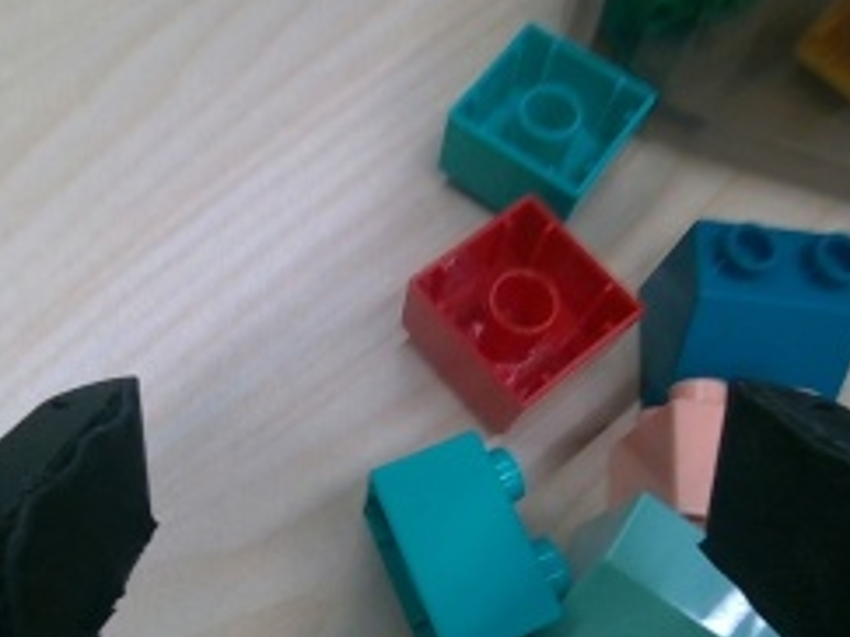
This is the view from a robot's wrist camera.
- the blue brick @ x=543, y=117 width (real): 3.1 centimetres
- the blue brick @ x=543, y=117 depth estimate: 16.2 centimetres
